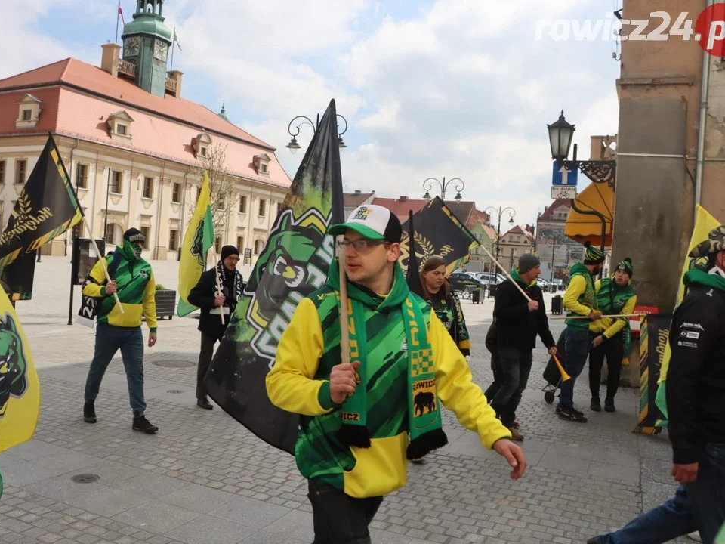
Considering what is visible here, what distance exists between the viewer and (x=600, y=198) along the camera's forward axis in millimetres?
14400

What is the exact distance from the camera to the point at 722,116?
34.0 ft

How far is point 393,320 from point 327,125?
211 cm

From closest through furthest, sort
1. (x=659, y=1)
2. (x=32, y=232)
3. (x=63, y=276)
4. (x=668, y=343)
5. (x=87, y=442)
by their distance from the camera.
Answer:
(x=668, y=343), (x=87, y=442), (x=32, y=232), (x=659, y=1), (x=63, y=276)

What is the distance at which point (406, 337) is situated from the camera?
2.84 m

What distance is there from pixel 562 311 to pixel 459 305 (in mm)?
20884

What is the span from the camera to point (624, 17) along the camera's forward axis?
35.5 feet

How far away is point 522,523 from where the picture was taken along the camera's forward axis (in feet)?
16.1

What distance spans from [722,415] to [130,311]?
207 inches

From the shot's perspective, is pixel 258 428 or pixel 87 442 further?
pixel 87 442

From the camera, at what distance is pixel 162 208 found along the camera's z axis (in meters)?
63.3

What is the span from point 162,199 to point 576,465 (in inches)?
2384

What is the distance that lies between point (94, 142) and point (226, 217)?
15244 mm

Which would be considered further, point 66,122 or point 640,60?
point 66,122

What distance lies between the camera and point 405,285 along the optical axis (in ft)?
9.73

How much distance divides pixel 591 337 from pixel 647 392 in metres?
1.23

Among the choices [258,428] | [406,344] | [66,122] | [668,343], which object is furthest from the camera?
[66,122]

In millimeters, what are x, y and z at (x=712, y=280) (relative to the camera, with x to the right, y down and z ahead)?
(1611, 40, 3386)

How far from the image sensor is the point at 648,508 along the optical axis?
17.8ft

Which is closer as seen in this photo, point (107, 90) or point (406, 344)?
point (406, 344)

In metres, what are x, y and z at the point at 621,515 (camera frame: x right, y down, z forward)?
(1.83, 1.72, 5.19)

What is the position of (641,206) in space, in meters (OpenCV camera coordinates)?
(4.08, -0.96, 10.73)

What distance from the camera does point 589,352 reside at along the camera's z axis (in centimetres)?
903
